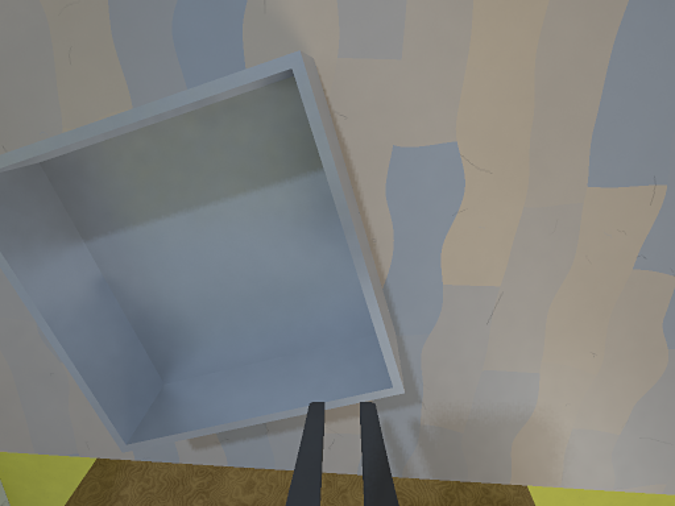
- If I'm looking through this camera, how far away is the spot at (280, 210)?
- 20 centimeters
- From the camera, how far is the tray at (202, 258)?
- 21 centimeters
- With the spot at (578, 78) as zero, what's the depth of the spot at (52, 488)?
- 131 centimeters
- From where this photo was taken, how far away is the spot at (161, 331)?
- 23 centimeters
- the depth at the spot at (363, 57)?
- 17 centimeters
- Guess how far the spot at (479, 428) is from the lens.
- 25 centimeters
